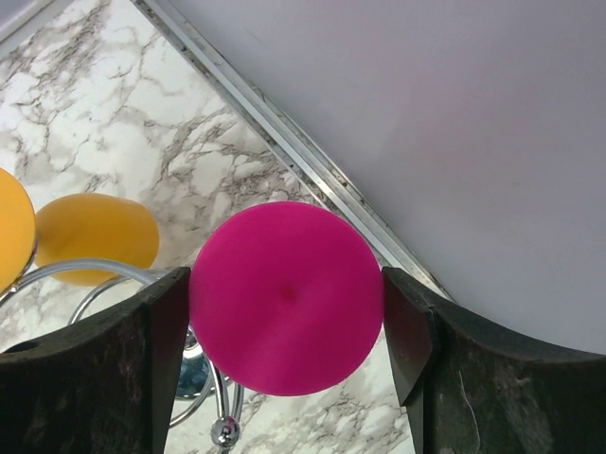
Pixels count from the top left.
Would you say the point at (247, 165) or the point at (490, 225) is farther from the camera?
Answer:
The point at (247, 165).
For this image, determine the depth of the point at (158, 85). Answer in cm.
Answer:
44.4 cm.
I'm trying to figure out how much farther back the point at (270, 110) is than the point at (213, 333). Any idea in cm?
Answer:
34.1 cm.
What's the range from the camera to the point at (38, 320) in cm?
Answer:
41.6 cm.
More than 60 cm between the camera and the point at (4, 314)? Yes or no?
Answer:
No.
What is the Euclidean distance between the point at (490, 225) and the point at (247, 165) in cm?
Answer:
27.2 cm.
